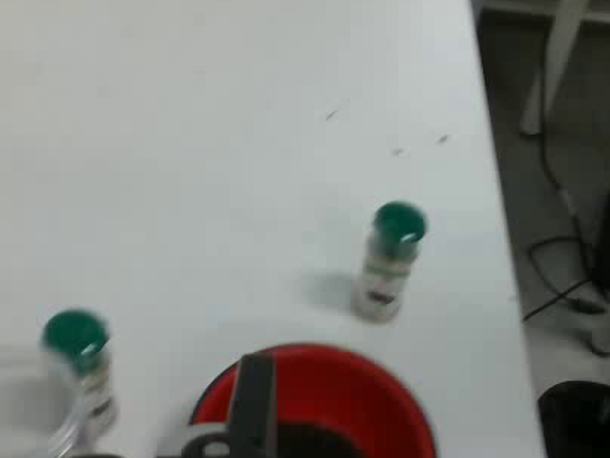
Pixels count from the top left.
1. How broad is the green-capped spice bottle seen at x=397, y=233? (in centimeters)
3.3 cm.
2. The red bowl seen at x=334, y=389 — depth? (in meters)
0.612 m.
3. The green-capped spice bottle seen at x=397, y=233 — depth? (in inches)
24.2 in.
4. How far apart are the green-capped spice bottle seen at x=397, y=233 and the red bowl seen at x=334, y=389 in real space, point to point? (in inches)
4.5 in.
